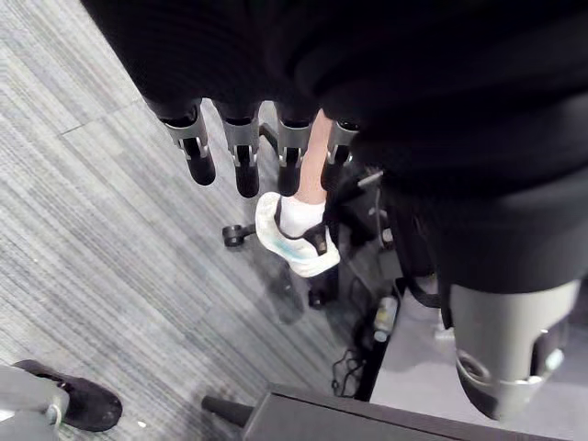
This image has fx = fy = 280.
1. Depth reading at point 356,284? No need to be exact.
It's 92 cm away.
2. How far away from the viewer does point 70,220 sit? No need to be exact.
Roughly 55 cm.
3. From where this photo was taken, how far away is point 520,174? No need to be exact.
Its depth is about 4 cm.
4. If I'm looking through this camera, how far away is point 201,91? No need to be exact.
Close to 7 cm.
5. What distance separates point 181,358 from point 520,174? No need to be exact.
It's about 71 cm.
